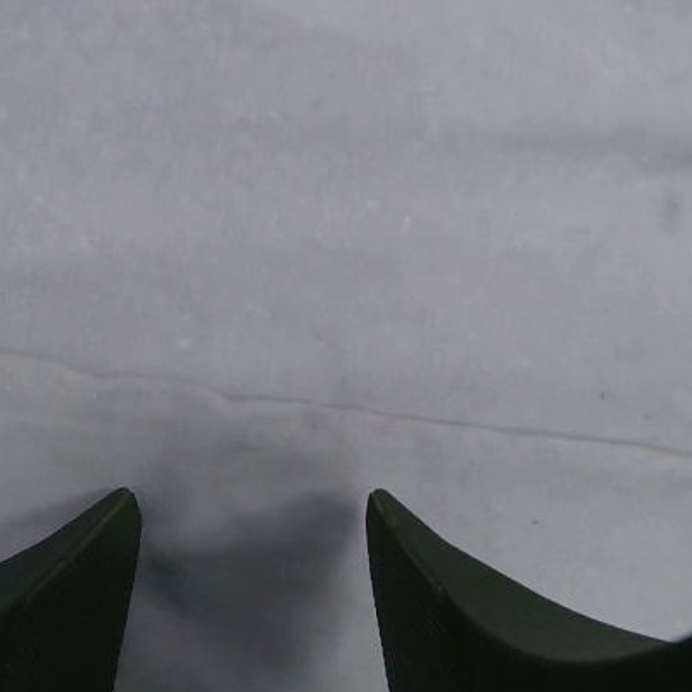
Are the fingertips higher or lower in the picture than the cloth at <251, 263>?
In the picture, the fingertips appear lower than the cloth at <251, 263>.
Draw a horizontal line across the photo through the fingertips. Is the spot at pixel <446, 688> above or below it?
The spot at pixel <446, 688> appears below the fingertips in the photo.
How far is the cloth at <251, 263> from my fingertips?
The gap between the jaw tips and the cloth at <251, 263> is about 5.9cm.
